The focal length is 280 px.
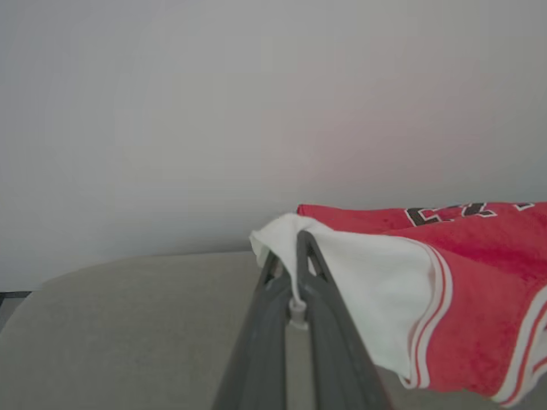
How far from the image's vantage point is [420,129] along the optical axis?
0.333 meters

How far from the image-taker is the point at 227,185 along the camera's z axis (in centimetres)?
39.5

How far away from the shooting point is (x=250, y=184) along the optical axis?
39.4 centimetres

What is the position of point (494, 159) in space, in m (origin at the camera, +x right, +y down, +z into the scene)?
(0.316, -0.065, 0.369)

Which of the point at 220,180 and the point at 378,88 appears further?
the point at 220,180

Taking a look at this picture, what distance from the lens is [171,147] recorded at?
0.349m

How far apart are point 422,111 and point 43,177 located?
49.3 cm

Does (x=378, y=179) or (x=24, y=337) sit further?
(x=378, y=179)

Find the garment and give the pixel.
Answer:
(502,257)

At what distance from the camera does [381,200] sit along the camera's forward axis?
1.397 ft

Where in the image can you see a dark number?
(445, 214)

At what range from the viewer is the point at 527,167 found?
1.257 feet

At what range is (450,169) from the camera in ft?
1.250

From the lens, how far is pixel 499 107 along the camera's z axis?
31.1 cm

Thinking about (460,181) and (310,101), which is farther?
(460,181)

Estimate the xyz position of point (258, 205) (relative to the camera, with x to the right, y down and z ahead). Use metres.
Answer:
(-0.022, 0.001, 0.427)

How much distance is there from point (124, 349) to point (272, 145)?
0.844 ft

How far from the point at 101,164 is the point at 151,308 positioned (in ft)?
0.651

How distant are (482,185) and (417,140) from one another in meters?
0.164
